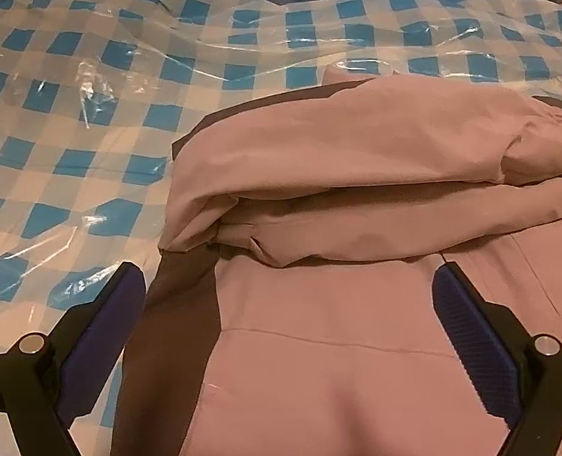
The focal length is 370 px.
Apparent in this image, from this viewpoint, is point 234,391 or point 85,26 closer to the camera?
point 234,391

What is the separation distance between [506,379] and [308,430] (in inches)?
5.68

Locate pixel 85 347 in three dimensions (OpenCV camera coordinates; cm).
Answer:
(-4.7, 3.1, 7.9)

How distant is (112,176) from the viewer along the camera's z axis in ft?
1.502

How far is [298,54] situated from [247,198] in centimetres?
42.6

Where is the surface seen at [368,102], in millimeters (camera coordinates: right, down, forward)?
(72, -101, 290)

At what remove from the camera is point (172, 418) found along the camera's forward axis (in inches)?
7.62

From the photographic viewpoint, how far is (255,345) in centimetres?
23.4

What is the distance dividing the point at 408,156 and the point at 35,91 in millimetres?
560

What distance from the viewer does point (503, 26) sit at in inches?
22.64

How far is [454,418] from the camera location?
0.189 metres

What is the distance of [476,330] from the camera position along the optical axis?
8.8cm

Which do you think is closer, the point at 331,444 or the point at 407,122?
the point at 331,444

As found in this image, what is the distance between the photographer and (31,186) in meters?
0.430

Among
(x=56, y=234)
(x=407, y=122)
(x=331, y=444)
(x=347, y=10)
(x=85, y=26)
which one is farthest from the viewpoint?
(x=347, y=10)

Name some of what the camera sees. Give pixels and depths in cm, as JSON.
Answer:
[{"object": "pink jacket", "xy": [325, 374], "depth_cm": 21.7}, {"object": "blue-and-white checked plastic sheet", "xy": [4, 144], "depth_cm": 44.3}]

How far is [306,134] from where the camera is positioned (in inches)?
11.50

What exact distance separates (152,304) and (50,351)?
205 millimetres
